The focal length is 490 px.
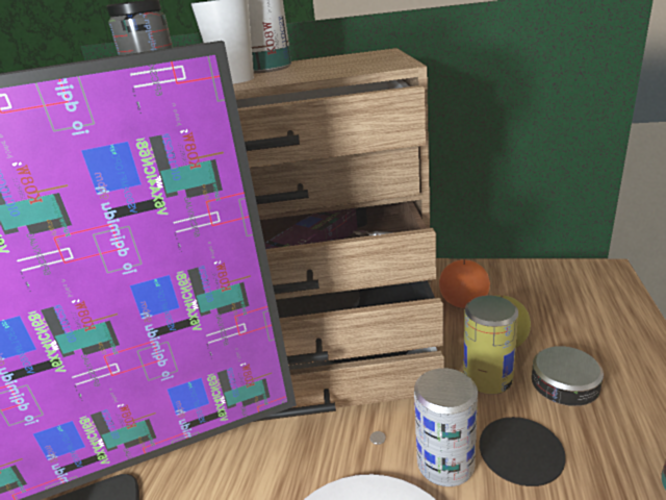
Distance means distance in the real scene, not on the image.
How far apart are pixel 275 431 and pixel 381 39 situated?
728 mm

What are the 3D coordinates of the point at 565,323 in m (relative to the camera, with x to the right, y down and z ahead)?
(0.368, 0.116, 0.782)

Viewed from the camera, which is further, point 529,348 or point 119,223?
point 529,348

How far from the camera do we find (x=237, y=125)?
0.404m

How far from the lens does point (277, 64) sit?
27.30 inches

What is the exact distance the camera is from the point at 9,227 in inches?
14.66

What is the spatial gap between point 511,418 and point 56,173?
571 millimetres

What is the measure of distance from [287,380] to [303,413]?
0.339 feet

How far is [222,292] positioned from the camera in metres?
0.460

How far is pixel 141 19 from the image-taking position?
2.145ft

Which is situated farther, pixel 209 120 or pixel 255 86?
pixel 255 86

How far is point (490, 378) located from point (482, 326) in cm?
8.4

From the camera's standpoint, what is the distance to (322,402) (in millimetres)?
657

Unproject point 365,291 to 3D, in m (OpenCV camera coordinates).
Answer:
(0.050, 0.063, 0.756)

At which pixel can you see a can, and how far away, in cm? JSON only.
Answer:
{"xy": [490, 343], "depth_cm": 62.5}

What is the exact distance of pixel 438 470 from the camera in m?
0.544

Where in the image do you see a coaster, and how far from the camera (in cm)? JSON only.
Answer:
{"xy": [522, 451], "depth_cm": 58.2}

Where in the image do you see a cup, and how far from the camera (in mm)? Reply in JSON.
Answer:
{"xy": [229, 29], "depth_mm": 605}

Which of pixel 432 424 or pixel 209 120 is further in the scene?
pixel 432 424

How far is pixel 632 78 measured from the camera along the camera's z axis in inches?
35.34
